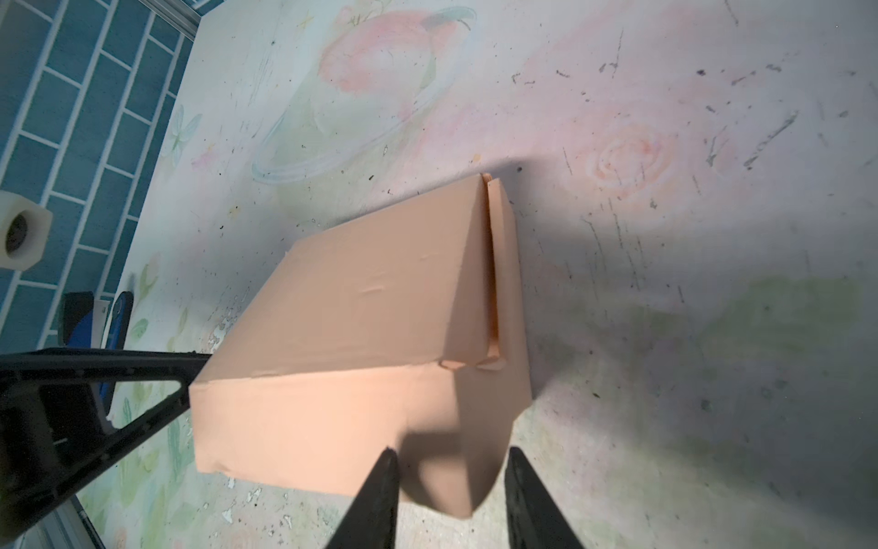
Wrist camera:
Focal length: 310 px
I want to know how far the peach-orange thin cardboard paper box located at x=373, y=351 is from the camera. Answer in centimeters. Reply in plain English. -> Relative to the camera, the peach-orange thin cardboard paper box sits at a depth of 10.3 centimetres.
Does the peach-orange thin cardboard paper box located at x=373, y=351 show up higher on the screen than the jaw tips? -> Yes.
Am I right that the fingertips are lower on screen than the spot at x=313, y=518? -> No.
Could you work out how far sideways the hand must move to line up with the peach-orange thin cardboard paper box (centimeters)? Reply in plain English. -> Centering the tool tip on the peach-orange thin cardboard paper box calls for a sideways translation of 2.3 centimetres to the left.
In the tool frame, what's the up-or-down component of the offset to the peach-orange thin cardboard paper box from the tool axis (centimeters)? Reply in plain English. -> From the hand camera's perspective, the peach-orange thin cardboard paper box is offset from the gripper centerline by 2.3 centimetres up.
